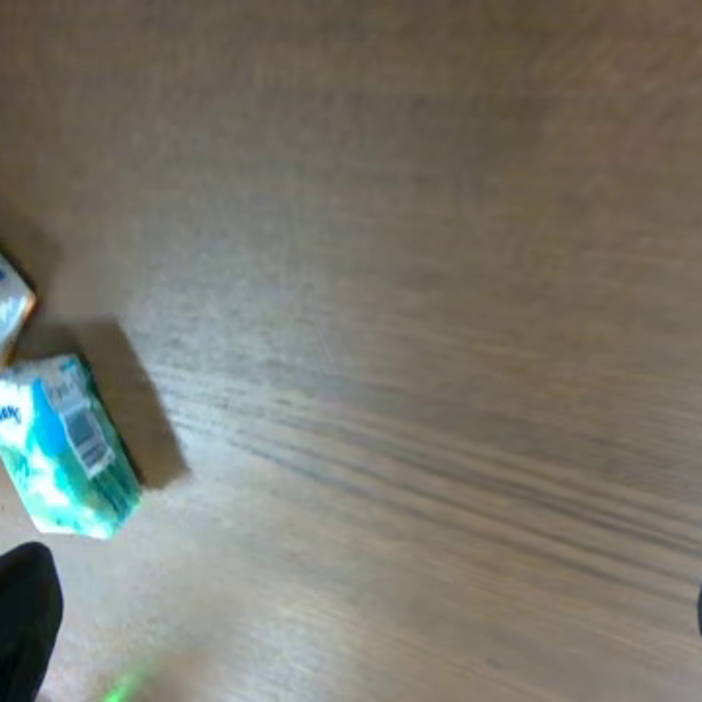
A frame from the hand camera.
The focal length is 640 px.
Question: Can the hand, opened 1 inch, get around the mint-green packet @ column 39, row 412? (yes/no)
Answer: no

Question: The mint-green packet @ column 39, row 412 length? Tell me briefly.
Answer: Maybe 3.1 inches.

